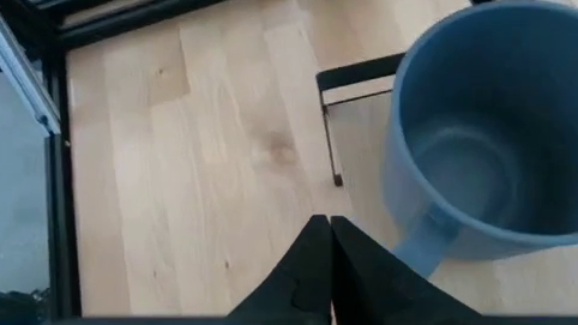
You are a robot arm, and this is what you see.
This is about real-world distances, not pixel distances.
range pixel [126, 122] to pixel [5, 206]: 157 millimeters.
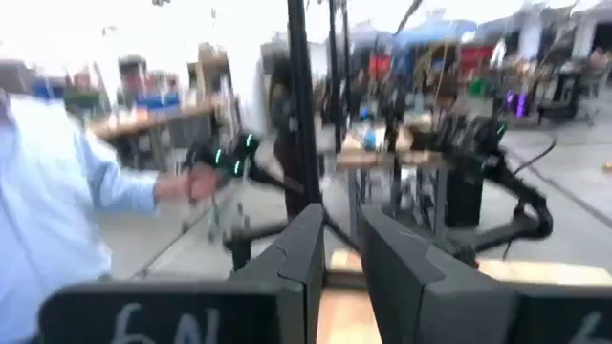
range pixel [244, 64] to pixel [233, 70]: 127 millimeters.
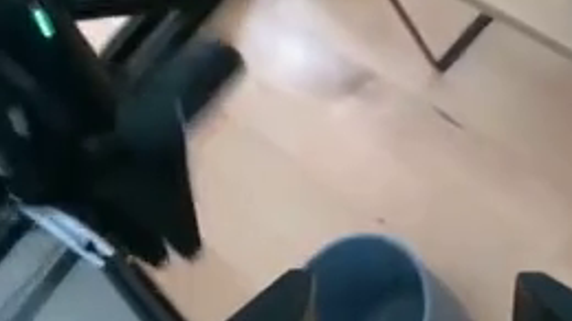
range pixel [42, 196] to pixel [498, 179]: 279 millimeters.
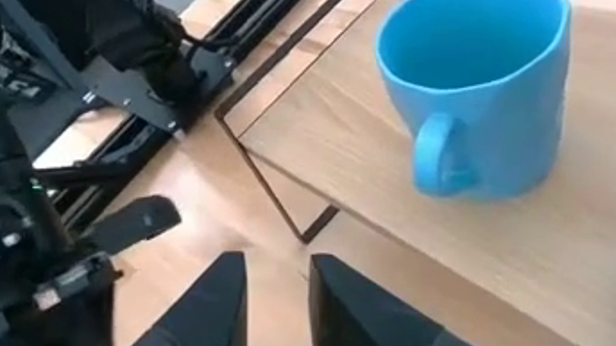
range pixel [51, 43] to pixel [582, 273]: 2173 millimeters.
